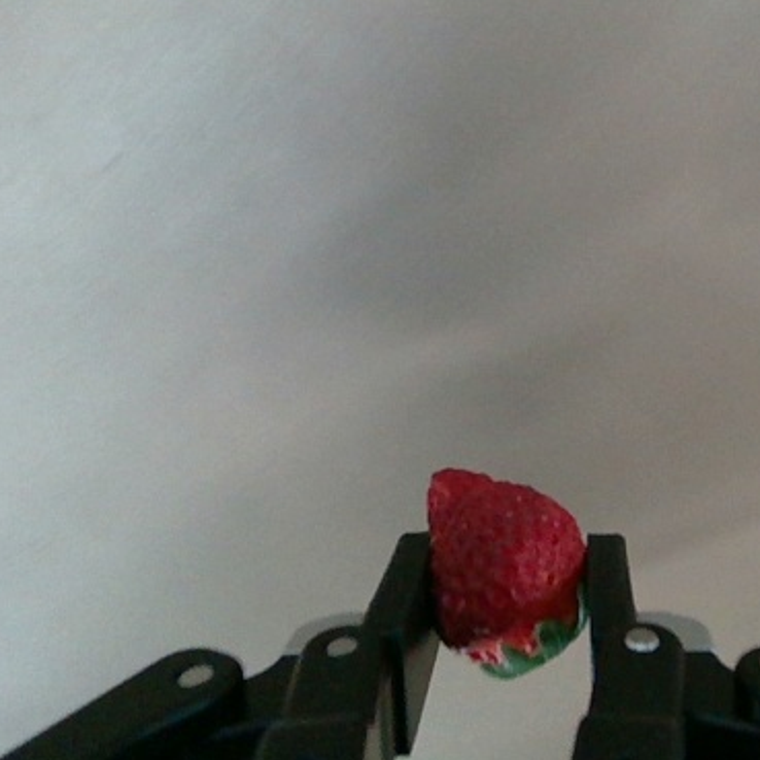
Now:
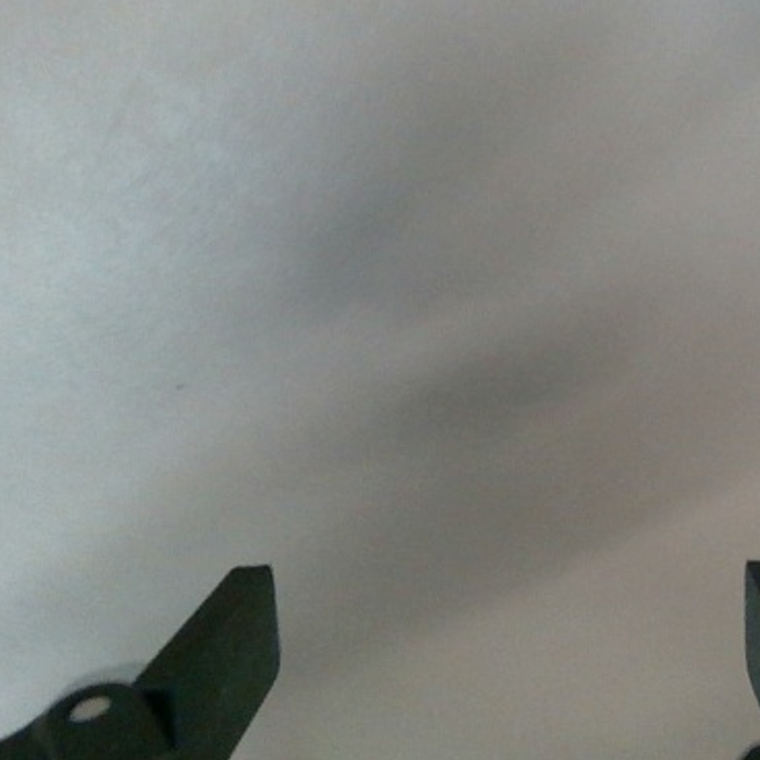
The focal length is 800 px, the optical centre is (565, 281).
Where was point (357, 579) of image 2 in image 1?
[357, 447]
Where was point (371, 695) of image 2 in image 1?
hidden
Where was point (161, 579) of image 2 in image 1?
[116, 438]
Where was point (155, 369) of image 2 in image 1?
[76, 147]
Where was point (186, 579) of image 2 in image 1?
[146, 439]
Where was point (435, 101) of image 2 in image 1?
out of view
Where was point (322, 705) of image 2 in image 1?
[320, 598]
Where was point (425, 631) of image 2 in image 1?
hidden
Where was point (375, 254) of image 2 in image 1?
out of view
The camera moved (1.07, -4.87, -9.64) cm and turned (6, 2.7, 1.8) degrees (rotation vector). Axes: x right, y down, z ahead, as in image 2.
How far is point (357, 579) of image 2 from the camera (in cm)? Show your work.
In image 1: (357, 447)
Lens distortion: small
Corrected for the turn = (357, 447) rotated by (-6, -2.7, -1.8) degrees = (317, 547)
Shift in x = 317 - 357 = -40 px
Pixels from centre = 317 - 565 = -248 px
Depth = (focal length * move right - pixels from centre * move ahead) / shift = (800 * 1.07 - (-248) * (-9.64)) / (-40) = (856 - 2390.72) / (-40) = -1534.72 / (-40) = 38.4 cm
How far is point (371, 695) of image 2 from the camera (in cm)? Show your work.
In image 1: hidden, so can't triangulate
Estimated depth ≈ 43.0 cm
